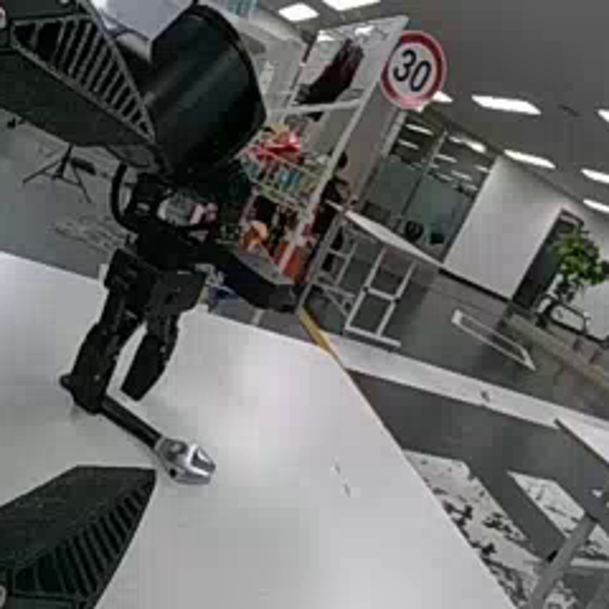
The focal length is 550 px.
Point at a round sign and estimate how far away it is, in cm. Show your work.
Pixel: (414, 72)
Endpoints: (399, 105), (432, 39)
Size in the image = √((432 - 399)² + (105 - 39)²) = 74 px
Actual size ≈ 42.7 cm
Distance from the camera = focal length × actual size / size in the image = 550 × 42.7 / 74 = 317.4 cm
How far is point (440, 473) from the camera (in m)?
2.529
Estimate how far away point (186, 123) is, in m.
0.419
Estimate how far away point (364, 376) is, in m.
3.253
